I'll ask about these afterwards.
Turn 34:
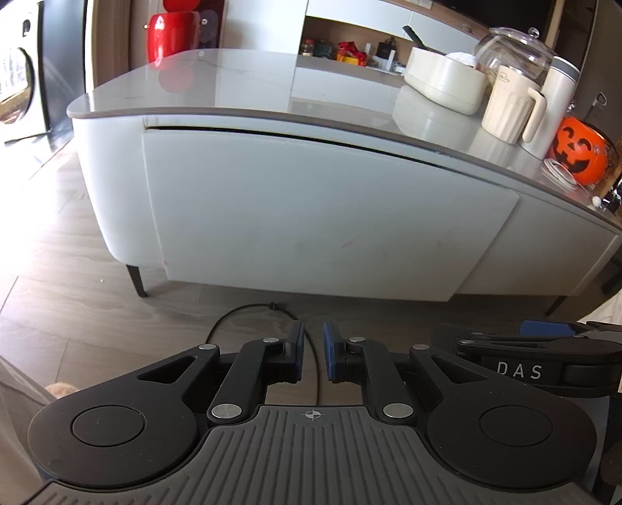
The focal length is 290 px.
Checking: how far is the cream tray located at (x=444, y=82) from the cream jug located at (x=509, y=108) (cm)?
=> 13.6cm
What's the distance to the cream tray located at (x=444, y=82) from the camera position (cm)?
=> 42.2cm
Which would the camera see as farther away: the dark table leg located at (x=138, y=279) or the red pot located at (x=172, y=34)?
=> The red pot
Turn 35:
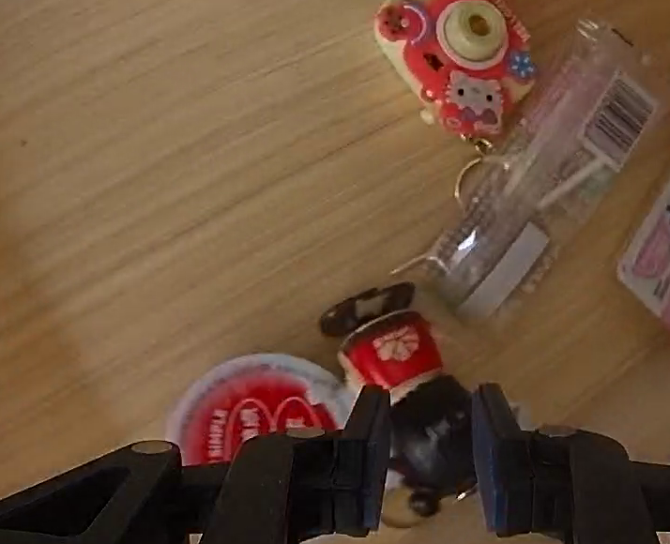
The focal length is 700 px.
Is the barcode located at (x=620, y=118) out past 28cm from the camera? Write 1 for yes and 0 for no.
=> 0
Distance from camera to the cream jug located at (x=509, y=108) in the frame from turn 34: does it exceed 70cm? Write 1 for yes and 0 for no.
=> 0
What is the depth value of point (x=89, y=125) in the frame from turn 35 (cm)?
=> 19.5cm
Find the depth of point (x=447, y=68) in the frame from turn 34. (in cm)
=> 40.6cm
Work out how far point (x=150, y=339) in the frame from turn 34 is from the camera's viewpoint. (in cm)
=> 43.8cm
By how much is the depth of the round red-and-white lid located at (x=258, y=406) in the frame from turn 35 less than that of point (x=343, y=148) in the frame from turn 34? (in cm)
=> 3.3cm
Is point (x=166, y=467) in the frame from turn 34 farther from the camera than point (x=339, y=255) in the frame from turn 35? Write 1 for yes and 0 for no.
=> 0
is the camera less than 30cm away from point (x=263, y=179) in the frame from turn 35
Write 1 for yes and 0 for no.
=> 1
